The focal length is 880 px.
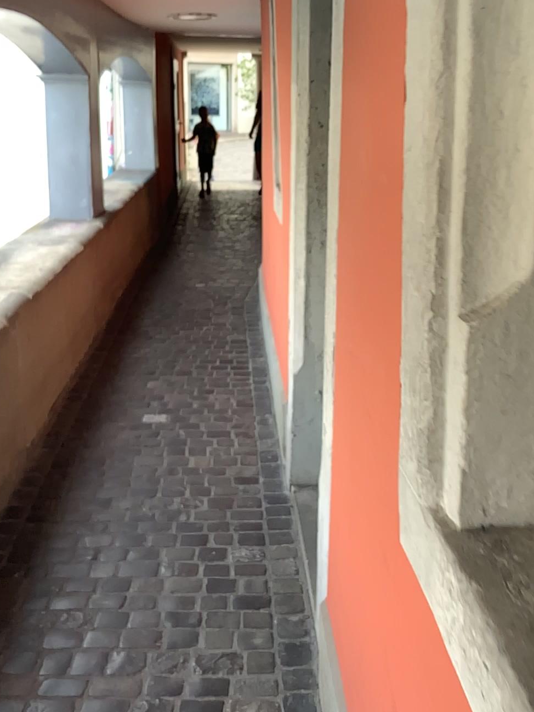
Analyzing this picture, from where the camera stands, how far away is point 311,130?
2.92 m

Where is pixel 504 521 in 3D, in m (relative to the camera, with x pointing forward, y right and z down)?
(1.02, 0.28, 0.19)

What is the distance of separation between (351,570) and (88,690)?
967 mm

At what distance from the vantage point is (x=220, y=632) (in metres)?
2.47

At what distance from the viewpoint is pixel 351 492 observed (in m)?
1.57

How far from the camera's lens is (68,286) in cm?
438

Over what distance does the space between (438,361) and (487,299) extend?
103mm

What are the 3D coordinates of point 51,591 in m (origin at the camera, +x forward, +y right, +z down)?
(2.65, -0.64, 0.70)

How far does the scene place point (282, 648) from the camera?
240cm

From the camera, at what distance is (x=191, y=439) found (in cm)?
377

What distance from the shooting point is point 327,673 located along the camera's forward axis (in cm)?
225

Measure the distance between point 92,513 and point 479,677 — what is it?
242cm

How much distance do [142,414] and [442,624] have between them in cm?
316

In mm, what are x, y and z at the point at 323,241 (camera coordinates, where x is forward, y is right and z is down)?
(2927, 187, -379)

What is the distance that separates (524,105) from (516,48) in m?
0.06

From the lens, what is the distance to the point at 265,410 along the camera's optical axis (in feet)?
13.5

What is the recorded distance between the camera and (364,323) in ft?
4.78
